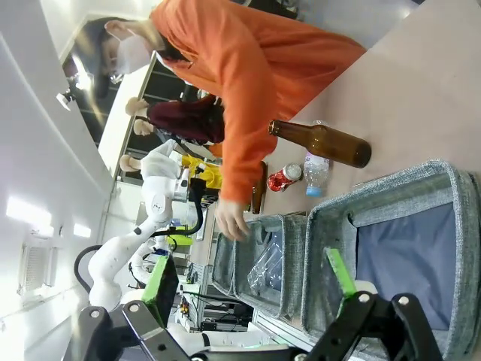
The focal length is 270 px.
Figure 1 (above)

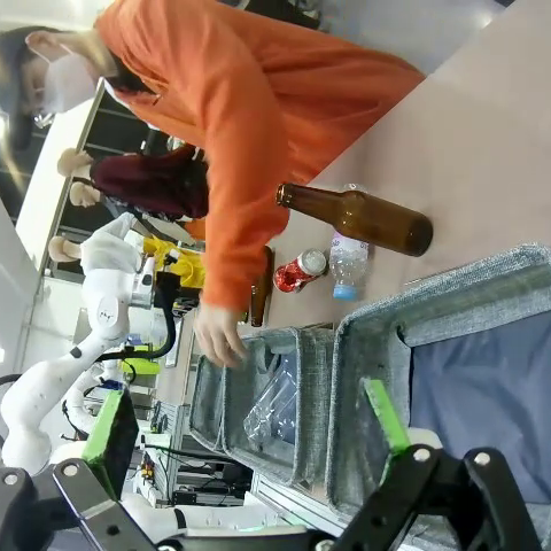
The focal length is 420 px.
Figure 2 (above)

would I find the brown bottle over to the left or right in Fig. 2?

right

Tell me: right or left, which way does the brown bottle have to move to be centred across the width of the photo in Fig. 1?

left

